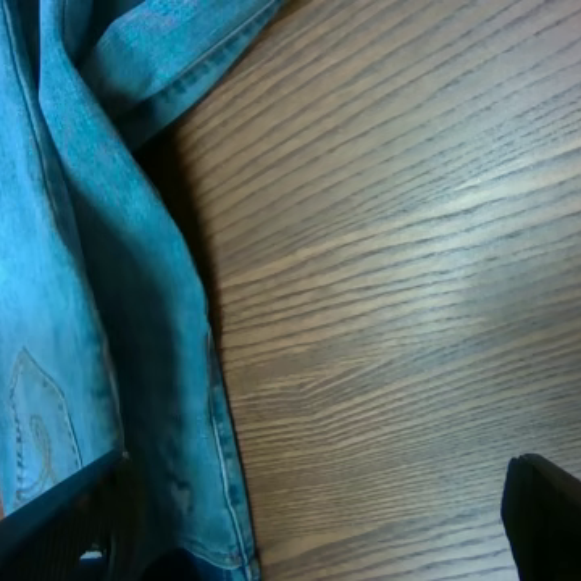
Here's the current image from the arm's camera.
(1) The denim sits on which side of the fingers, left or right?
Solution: left
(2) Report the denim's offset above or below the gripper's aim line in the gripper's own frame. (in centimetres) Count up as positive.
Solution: 6.1
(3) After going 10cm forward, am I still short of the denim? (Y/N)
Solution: Y
